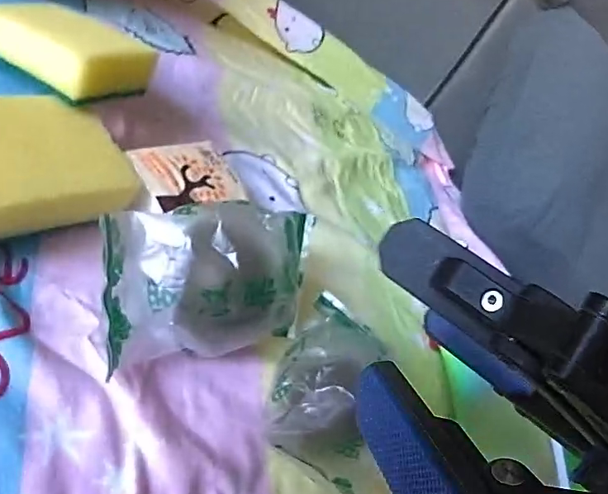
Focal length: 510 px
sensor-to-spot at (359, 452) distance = 8.1 inches
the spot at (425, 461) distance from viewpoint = 3.3 inches
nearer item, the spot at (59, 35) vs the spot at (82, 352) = the spot at (82, 352)
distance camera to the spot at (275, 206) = 13.2 inches
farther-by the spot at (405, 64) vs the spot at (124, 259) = 17.7 inches
